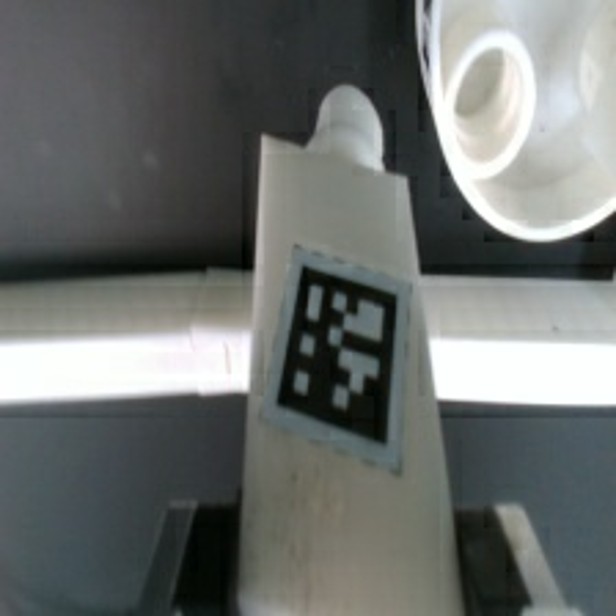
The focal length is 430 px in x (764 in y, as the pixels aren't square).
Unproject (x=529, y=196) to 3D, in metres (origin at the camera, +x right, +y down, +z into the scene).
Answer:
(0.093, -0.026, 0.187)

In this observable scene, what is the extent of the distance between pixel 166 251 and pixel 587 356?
20.2 cm

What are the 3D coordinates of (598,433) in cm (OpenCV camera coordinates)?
(16.7, 4.3, 25.5)

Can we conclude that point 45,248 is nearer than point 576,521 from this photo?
Yes

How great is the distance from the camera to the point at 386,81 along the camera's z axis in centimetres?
19.2

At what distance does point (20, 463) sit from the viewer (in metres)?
0.272

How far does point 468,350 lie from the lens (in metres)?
0.199

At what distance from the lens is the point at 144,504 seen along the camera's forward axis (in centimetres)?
28.1

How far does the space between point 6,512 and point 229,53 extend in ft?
0.778

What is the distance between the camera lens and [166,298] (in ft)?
0.702

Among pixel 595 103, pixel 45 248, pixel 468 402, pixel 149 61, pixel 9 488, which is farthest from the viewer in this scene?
pixel 9 488

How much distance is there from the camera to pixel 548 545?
0.941ft

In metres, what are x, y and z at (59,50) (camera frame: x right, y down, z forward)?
(-0.110, -0.062, 0.190)

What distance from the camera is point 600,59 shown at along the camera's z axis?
0.170m

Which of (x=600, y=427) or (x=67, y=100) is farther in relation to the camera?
(x=600, y=427)

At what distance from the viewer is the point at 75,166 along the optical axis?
0.207m

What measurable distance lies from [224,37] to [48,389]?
0.416ft

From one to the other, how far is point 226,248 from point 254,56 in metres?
0.057

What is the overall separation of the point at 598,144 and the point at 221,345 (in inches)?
6.27

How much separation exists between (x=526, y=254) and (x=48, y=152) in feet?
0.764

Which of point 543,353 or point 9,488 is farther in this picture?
point 9,488

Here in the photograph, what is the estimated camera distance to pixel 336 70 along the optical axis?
19.0 cm

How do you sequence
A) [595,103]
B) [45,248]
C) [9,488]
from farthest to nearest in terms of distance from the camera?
[9,488]
[45,248]
[595,103]
